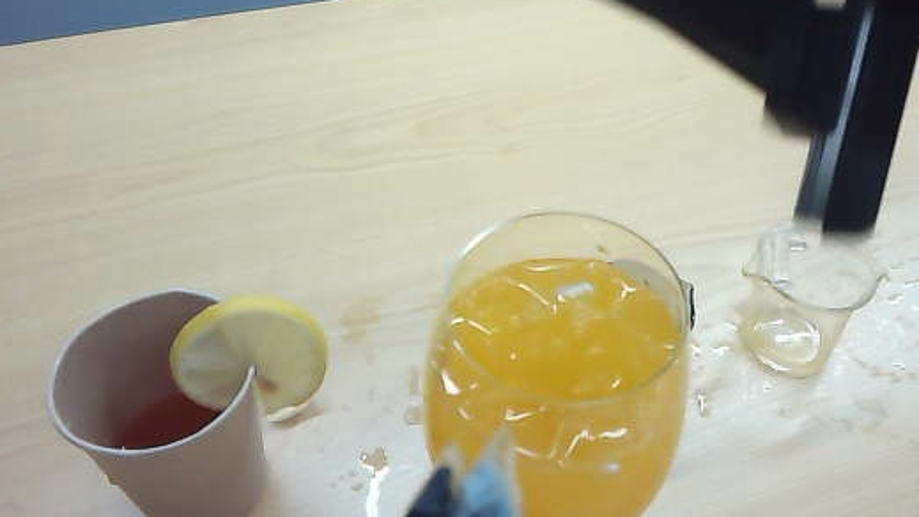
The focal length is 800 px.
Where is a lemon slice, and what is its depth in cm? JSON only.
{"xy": [245, 331], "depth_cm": 31.0}
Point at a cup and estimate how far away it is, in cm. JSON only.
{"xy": [197, 482], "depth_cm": 31.3}
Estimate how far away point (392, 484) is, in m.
0.377
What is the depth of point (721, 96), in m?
0.618
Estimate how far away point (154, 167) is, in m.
0.525
